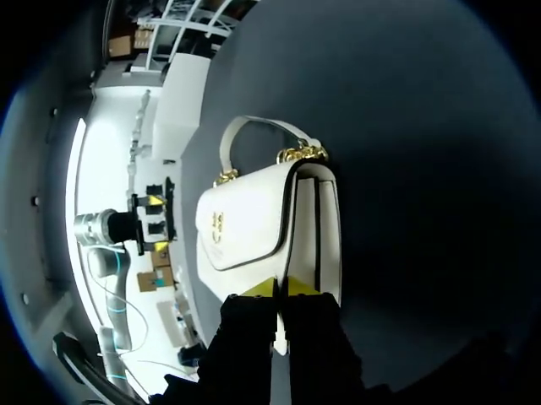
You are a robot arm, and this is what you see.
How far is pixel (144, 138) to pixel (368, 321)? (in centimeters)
323.3
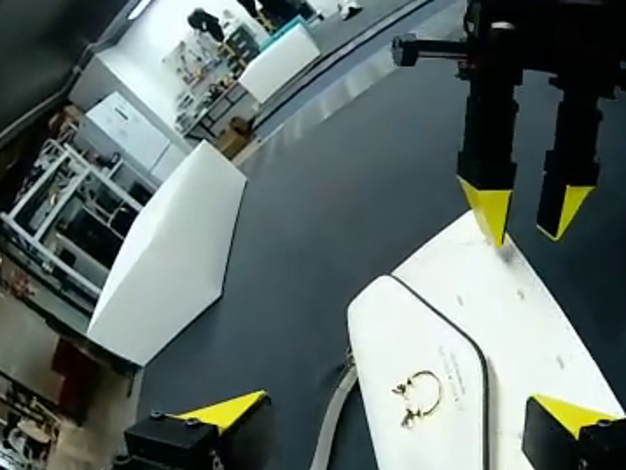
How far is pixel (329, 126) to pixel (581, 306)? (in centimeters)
59.9
